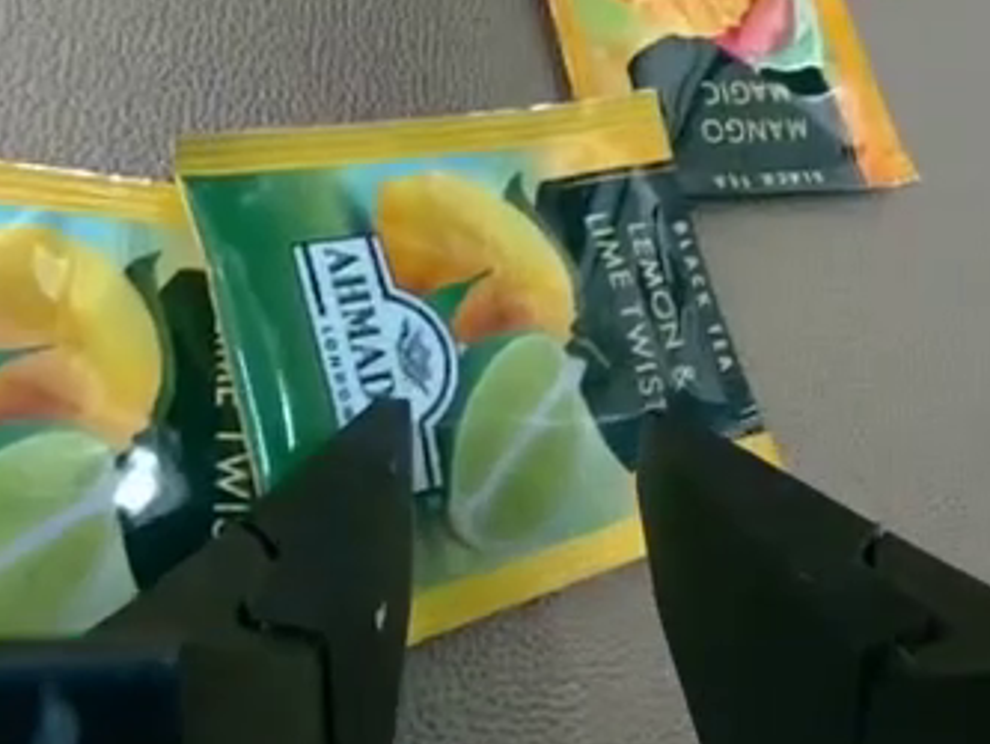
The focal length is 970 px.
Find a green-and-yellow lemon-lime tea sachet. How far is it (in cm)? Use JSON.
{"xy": [453, 257], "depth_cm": 13.2}
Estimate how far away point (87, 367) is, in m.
0.110
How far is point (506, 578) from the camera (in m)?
0.120
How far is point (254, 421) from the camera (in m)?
0.114
